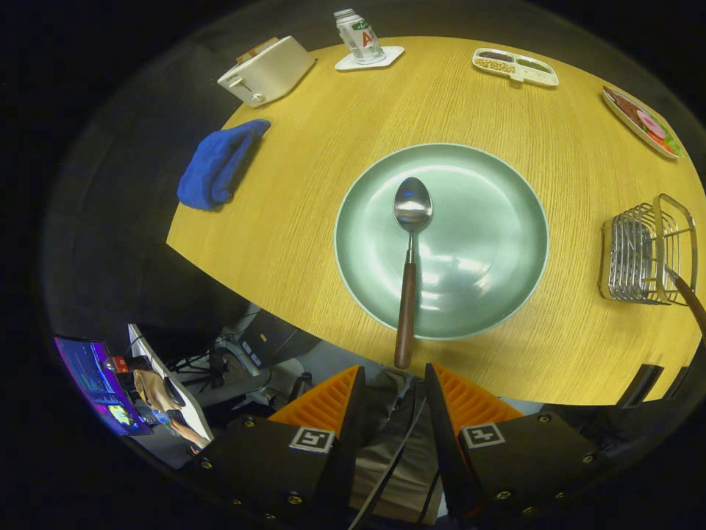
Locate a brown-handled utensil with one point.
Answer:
(691, 302)

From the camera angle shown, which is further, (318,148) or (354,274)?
(318,148)

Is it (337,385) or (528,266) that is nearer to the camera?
(337,385)

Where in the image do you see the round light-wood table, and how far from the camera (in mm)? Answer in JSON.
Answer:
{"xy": [294, 221], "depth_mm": 314}

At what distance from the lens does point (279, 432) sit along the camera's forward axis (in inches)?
2.64

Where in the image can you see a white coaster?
(390, 57)

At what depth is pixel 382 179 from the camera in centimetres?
25.5

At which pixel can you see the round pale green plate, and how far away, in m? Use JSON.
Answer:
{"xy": [493, 235], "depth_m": 0.208}

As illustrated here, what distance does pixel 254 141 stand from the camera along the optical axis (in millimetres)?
369

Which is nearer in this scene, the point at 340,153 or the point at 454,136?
the point at 454,136

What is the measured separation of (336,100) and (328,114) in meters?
0.049

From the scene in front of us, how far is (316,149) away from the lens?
32.7 centimetres

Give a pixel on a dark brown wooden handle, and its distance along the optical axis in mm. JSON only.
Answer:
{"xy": [408, 272], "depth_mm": 218}

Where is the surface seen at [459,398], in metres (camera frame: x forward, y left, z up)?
(0.093, -0.050, -0.075)

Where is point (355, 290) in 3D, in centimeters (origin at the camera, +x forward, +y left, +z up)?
(23.1, -0.2, -2.8)

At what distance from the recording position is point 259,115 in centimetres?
44.1

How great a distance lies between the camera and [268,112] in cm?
43.0

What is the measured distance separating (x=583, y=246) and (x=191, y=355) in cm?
175.3

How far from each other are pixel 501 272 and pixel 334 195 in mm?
221

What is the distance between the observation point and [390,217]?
0.254m

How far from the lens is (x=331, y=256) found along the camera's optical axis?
283 mm

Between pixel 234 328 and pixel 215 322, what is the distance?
0.518 feet
